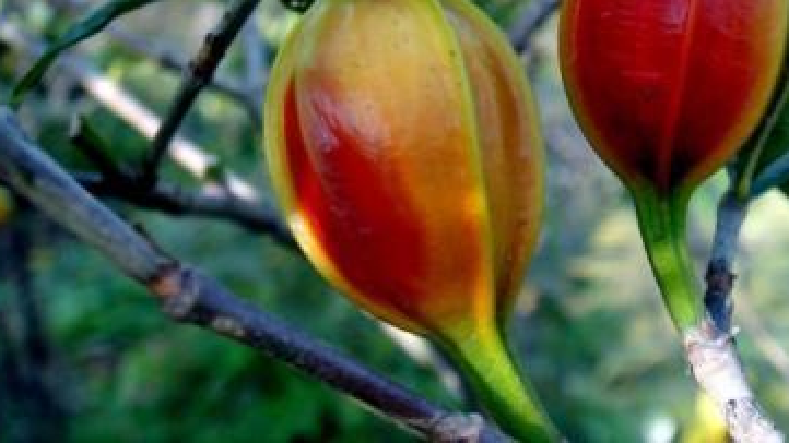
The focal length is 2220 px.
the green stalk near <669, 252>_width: 0.3 centimeters
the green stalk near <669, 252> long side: 1.2 centimeters
